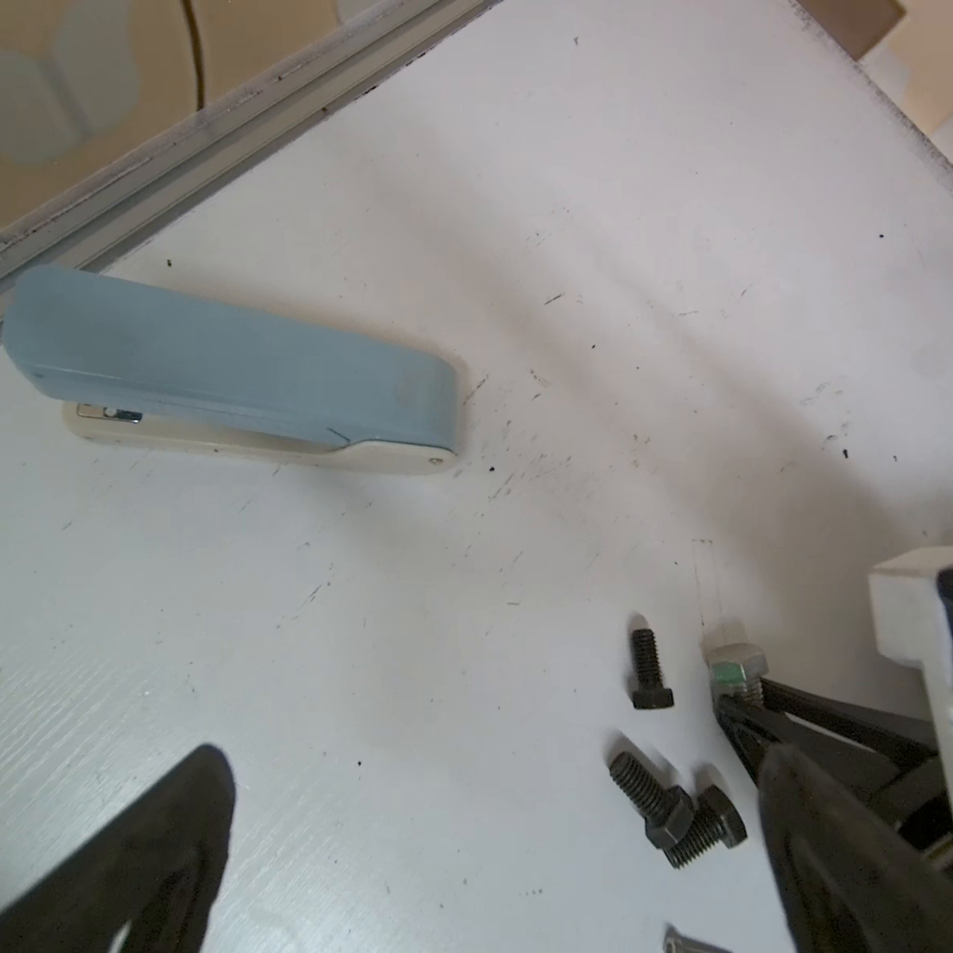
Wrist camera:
**For a person standing where the camera is and facing the same way, which hand, right or left, is nearer to the blue stapler?
A) left
B) right**
A

**Picture a shutter sliding up over the image from the bottom. Which gets covered first: the short black bolt seen at (651,696) or the blue stapler?
A) the short black bolt
B) the blue stapler**
A

**Would moving the gripper left in the camera's view bring it closer to the black hex-head screw seen at (667,808)?
A) no
B) yes**
A

**Which of the black hex-head screw seen at (667,808) or the blue stapler has the larger y coordinate if y increases downward in the image?
A) the blue stapler
B) the black hex-head screw**
B

**From which side should air be blown at the blue stapler to move it away from the photo's middle, right or left?
A) left
B) right**
B

**If the hand sits mid-frame, which side of it, left or right, has more room to spare because of the black hex-head screw seen at (667,808)?
A) left
B) right**
A

